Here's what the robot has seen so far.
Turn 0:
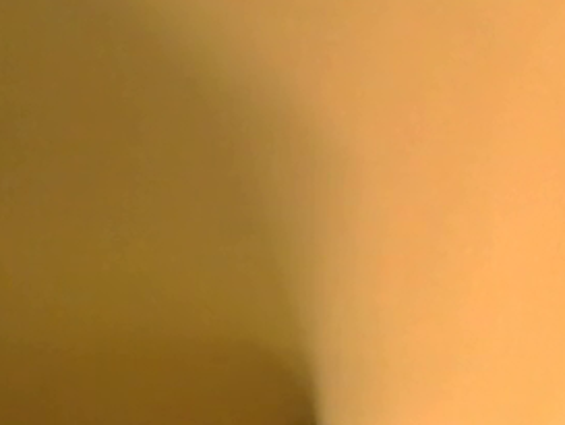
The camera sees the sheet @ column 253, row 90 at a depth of 7.5 cm.
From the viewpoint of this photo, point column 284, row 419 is 9.1 cm away.
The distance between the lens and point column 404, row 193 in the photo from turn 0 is 9.5 cm.
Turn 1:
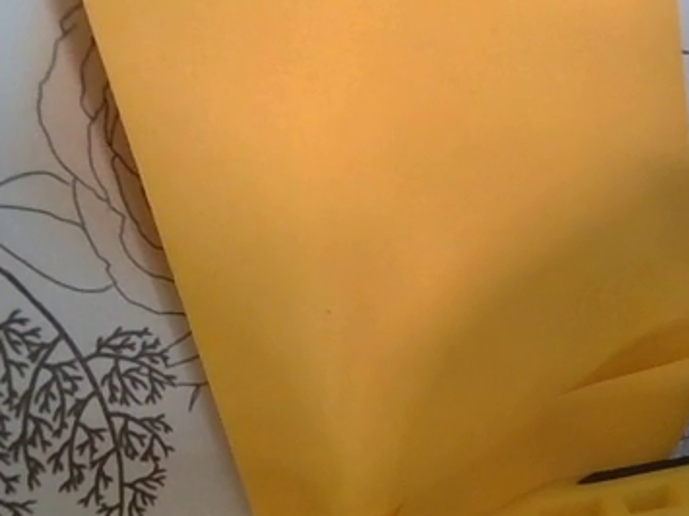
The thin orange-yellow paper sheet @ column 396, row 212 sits 9.7 cm from the camera.
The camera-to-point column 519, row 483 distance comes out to 11.7 cm.
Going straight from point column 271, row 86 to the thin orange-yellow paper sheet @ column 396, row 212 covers 2.3 cm.
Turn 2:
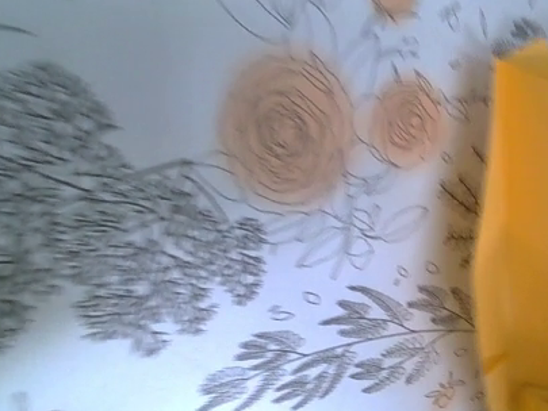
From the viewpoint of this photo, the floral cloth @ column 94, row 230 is 12.1 cm away.
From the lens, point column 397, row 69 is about 15.8 cm away.
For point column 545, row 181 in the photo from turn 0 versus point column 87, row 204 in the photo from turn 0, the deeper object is point column 545, row 181 in the photo from turn 0.
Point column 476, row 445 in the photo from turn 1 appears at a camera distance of 10.9 cm.
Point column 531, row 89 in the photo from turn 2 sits 15.0 cm from the camera.
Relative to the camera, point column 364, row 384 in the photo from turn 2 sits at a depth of 16.3 cm.
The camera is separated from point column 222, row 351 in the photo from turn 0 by 8.1 cm.
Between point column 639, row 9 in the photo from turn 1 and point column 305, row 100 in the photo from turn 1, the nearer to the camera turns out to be point column 305, row 100 in the photo from turn 1.
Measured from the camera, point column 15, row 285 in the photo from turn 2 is 11.5 cm away.
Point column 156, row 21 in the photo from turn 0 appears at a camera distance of 6.5 cm.
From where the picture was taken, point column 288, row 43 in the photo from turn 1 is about 8.8 cm away.
